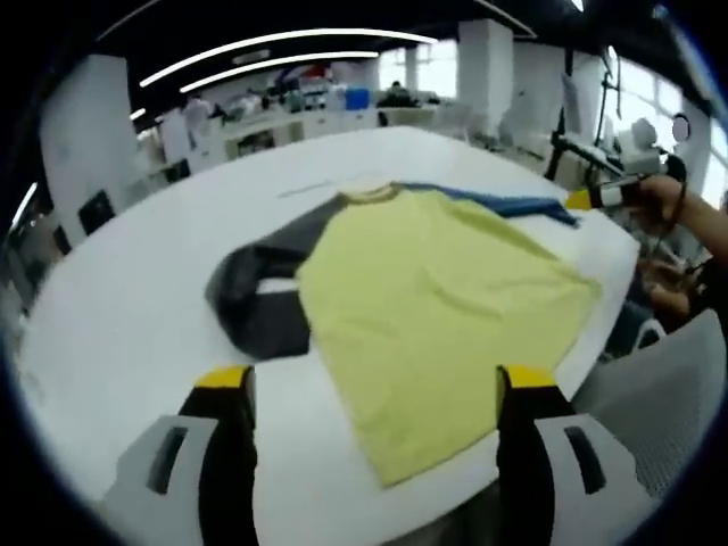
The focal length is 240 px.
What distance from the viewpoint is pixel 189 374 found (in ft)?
0.60

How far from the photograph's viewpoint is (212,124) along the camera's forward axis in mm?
1521

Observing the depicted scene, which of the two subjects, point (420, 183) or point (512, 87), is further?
point (512, 87)

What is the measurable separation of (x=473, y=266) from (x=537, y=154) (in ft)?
15.49

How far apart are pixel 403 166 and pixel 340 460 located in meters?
0.62

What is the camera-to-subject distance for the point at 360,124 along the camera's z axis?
217.4cm

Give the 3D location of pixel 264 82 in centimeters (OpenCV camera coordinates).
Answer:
(-260.6, -445.8, 411.6)

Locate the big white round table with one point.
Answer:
(125, 330)

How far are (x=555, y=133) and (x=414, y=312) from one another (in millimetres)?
942

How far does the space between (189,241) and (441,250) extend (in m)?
0.47

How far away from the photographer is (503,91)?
286.2 centimetres

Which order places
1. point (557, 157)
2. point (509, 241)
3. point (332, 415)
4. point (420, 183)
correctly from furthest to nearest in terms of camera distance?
point (557, 157), point (420, 183), point (509, 241), point (332, 415)

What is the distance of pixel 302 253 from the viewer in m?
0.32

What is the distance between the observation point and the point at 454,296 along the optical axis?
10.13 inches

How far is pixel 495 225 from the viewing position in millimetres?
345

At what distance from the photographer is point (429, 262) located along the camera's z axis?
301 mm

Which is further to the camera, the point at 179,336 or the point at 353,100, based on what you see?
the point at 353,100

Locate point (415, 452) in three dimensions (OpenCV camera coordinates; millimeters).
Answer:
(32, 139, 140)
